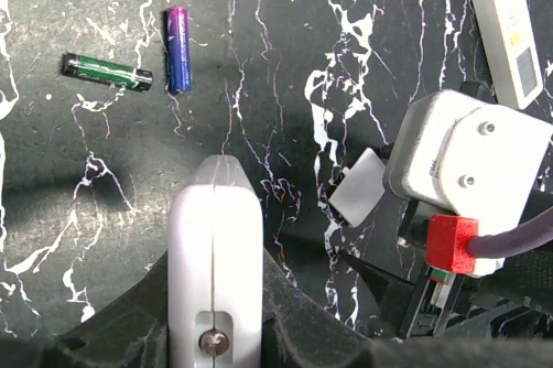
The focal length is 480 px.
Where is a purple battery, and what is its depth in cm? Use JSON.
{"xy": [177, 14], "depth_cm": 24.2}
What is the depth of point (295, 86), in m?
0.30
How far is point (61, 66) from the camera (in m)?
0.23
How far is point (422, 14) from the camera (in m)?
0.34
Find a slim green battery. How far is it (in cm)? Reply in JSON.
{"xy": [87, 68], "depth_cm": 22.4}
